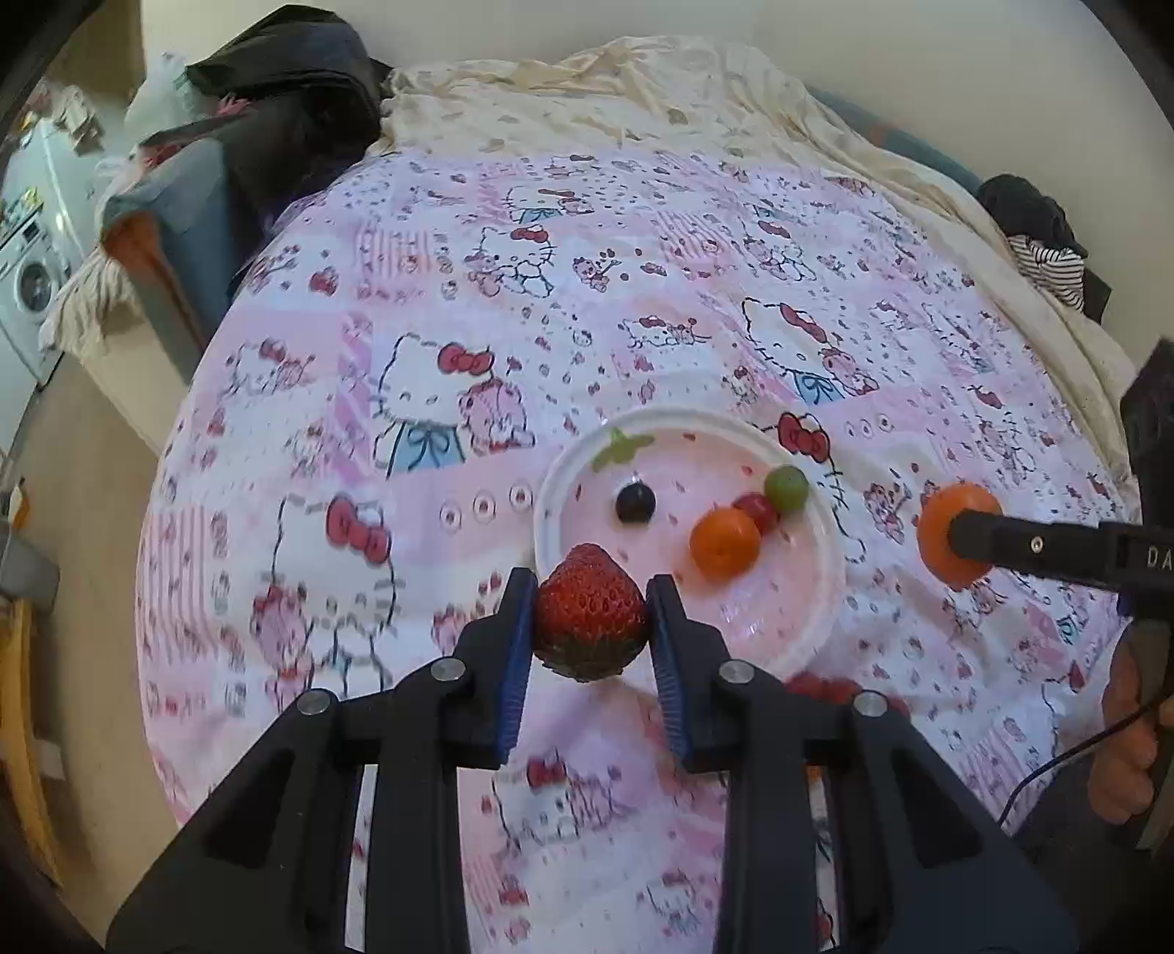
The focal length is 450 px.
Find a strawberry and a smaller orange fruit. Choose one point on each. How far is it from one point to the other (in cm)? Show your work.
Strawberry: pixel (588, 617), depth ≈ 10.4 cm
Smaller orange fruit: pixel (723, 541), depth ≈ 24.9 cm
Difference in the image plane ≈ 7.7 cm
Depth difference = 24.9 − 10.4 = 14.5 cm
Distance = √(difference in the image plane² + depth difference²) = √(7.7² + 14.5²) = 16.4 cm
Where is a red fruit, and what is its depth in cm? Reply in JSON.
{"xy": [752, 505], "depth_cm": 27.6}
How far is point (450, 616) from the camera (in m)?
0.241
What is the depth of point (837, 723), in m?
0.065
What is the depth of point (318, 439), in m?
0.254
